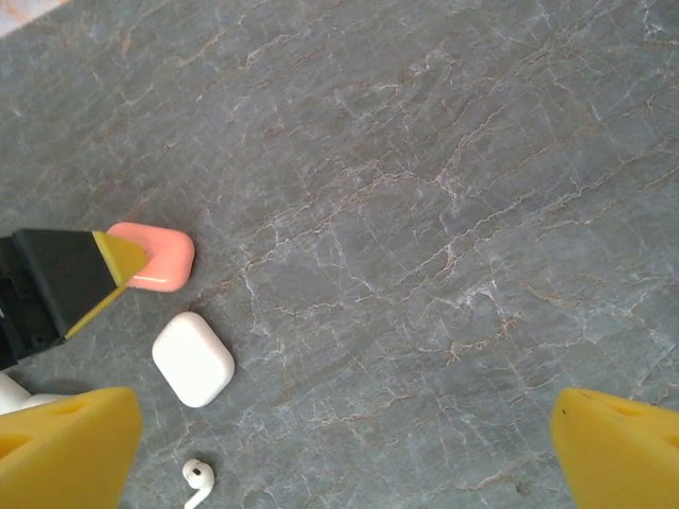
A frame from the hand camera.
(1) The white charging case at (196,365): how wide? Use a full sentence.
Solution: Width-wise, the white charging case at (196,365) comes in at 0.043 metres.
(2) distance camera the edge earbud at (198,474)
Use a full sentence.
Solution: The camera depth at the edge earbud at (198,474) is 0.260 metres.
(3) Tell me the distance from the camera to the white charging case at (196,365). Use a full sentence.
Solution: The z-distance from the camera to the white charging case at (196,365) is 0.267 metres.
